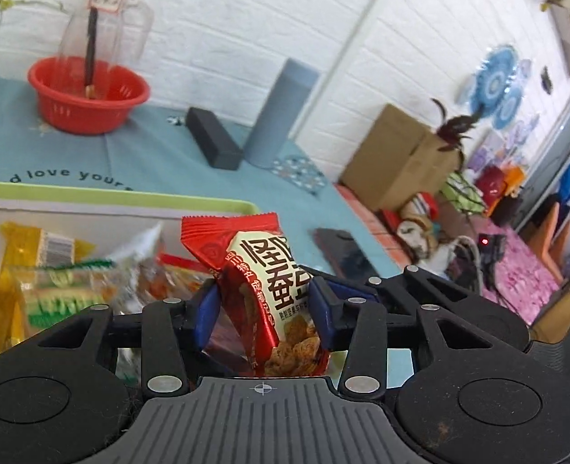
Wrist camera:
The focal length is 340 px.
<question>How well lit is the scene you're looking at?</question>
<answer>It is brightly lit, and most things are easy to make out.</answer>
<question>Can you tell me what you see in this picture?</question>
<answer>My black gripper is at a red packet with nuts pictured on it, above a bin of assorted packets on a blue-green table, with other items and a white brick wall behind.</answer>
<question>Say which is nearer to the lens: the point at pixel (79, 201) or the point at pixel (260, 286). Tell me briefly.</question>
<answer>The point at pixel (260, 286), it seems.</answer>
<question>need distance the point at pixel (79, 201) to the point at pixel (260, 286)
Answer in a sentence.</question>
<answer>It comes to 5.9 inches.</answer>
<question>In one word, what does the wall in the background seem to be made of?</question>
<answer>Brick</answer>
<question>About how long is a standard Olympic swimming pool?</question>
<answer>50 metres</answer>
